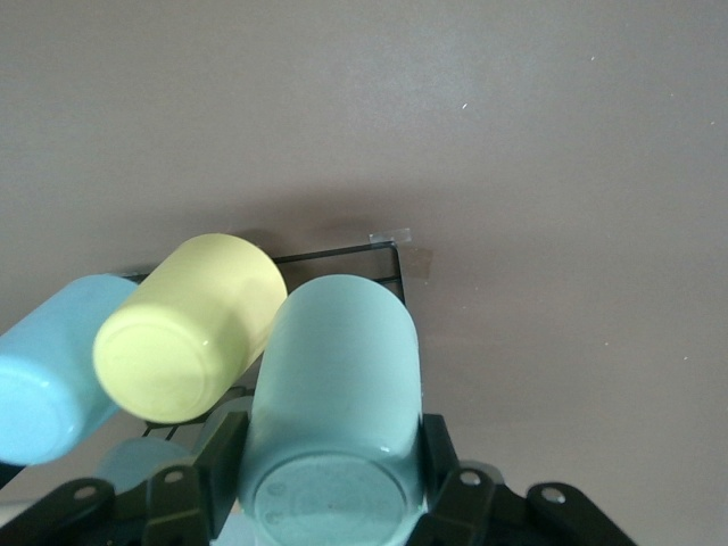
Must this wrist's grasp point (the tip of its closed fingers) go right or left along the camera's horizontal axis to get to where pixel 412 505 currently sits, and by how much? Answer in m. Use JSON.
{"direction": "right", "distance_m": 0.025}

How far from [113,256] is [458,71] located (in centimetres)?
28.6

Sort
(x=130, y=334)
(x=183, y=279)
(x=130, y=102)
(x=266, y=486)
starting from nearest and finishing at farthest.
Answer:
(x=266, y=486) → (x=130, y=334) → (x=183, y=279) → (x=130, y=102)

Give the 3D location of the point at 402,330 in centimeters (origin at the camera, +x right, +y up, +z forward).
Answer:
(1.5, -2.4, 18.7)

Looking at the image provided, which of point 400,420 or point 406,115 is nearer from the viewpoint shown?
point 400,420

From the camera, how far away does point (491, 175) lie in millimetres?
315

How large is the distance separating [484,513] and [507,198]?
25.7 cm

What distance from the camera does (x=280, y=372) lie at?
157mm

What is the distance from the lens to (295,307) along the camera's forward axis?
19.3 cm

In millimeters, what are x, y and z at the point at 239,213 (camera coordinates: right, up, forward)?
(-94, 45, 323)

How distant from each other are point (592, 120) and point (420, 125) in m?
0.119

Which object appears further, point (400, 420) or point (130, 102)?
point (130, 102)

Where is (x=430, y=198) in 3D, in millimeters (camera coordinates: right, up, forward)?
(46, 55, 320)

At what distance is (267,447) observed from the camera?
0.429ft

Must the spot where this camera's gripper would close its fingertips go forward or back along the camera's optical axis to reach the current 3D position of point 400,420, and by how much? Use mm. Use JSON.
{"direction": "back", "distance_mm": 23}

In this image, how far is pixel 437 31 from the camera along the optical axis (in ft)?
0.943

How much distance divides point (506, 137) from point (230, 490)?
0.276m

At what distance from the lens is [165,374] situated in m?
0.182

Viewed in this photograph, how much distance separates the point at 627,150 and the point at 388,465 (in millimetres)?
292

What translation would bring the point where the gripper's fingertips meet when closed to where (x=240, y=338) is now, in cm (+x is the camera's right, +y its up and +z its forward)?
(-4.7, 3.1, 3.8)

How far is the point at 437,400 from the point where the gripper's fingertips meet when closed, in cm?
22.2

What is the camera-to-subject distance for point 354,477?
0.421 ft

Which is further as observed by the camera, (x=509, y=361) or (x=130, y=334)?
(x=509, y=361)

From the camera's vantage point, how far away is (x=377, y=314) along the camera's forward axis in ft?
0.604

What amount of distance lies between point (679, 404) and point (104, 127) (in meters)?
0.502

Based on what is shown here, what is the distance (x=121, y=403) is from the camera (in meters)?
0.187

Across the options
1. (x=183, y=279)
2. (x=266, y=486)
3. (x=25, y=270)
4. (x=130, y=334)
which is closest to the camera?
(x=266, y=486)
